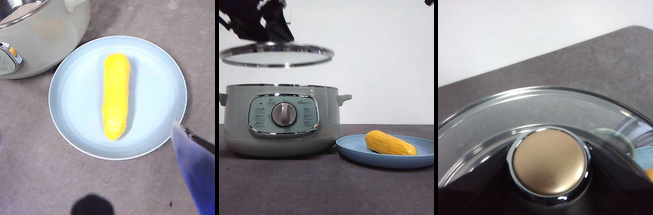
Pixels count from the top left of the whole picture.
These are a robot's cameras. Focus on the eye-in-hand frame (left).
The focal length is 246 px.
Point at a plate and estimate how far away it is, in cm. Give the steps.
Location: (73, 118)
Edge pixels: (48, 97), (187, 97)
Apparent size = 187 - 48 = 139 px
Physical size ~ 20.1 cm
Distance from the camera = focal length * physical size / apparent size = 246 * 20.1 / 139 = 35.6 cm
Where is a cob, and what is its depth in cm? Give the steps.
Location: (115, 96)
Edge pixels: (114, 140), (117, 53)
Apparent size = sqrt((117 - 114)**2 + (140 - 53)**2) = 87 px
Physical size ~ 12.8 cm
Distance from the camera = focal length * physical size / apparent size = 246 * 12.8 / 87 = 36.2 cm
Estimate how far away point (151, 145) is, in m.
0.33
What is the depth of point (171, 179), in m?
0.31
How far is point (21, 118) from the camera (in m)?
0.39
